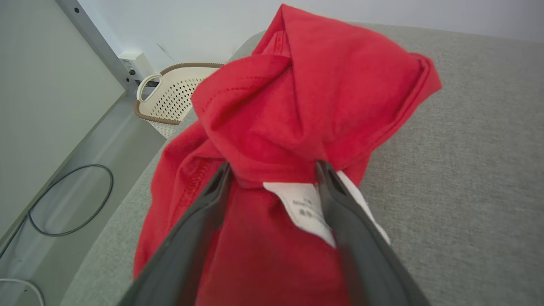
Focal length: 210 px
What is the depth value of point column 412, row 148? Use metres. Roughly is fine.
Roughly 0.11 metres
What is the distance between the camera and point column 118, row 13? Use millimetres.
Roughly 483 millimetres
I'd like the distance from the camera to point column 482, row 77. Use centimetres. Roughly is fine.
Roughly 14 centimetres
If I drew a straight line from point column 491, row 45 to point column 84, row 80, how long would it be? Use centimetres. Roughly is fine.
Roughly 82 centimetres
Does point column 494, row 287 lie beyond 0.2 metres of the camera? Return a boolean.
False
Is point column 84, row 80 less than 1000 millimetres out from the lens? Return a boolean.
True
